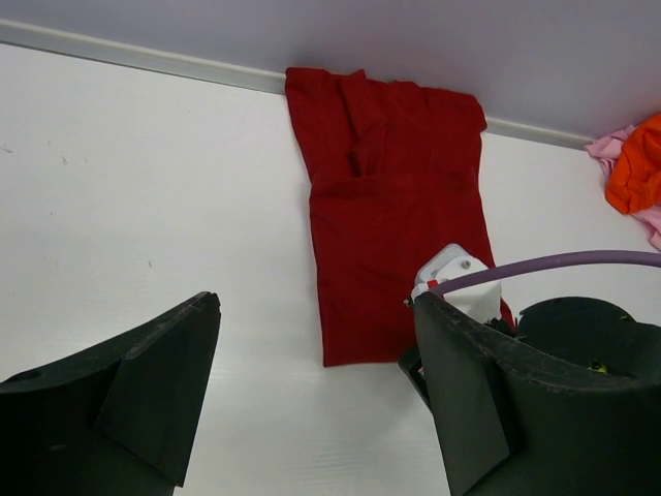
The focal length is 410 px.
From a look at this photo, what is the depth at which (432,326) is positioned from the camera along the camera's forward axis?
4.87 inches

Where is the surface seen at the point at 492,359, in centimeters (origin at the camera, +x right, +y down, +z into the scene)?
(3.3, 2.2, 8.3)

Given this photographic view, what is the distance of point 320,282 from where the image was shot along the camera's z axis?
0.44 metres

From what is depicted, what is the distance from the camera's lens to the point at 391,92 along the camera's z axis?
1.788 feet

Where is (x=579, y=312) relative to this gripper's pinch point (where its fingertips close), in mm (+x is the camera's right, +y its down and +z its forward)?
(138, 15, 66)

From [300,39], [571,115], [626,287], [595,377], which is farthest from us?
[571,115]

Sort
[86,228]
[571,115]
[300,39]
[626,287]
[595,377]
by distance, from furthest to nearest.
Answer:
[571,115], [626,287], [300,39], [86,228], [595,377]

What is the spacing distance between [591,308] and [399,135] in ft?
1.22

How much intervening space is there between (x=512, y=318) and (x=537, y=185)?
22.2 centimetres

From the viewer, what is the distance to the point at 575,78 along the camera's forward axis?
0.55m

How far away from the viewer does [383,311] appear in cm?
44.6

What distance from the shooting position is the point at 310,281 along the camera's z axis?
44.2 cm

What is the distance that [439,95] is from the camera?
56.7 centimetres

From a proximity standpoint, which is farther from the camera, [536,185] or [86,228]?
[536,185]

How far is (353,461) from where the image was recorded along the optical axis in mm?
390

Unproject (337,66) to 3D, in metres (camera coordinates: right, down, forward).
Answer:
(0.005, -0.244, 0.525)

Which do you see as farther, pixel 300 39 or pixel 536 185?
pixel 536 185

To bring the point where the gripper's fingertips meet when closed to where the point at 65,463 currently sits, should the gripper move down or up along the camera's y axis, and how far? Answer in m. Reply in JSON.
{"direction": "down", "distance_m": 0.018}

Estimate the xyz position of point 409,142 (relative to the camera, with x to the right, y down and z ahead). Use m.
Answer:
(0.101, -0.148, 0.536)

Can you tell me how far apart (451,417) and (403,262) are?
1.214 feet

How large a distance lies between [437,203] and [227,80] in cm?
30.8

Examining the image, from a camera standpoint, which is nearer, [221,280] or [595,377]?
[595,377]

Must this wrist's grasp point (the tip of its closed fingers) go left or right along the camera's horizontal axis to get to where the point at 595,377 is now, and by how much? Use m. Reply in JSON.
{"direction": "right", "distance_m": 0.050}

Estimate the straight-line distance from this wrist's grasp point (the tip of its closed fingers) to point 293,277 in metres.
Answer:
0.29

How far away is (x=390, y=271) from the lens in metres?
0.46

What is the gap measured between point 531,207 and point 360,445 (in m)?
0.40

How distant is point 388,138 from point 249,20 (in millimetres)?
217
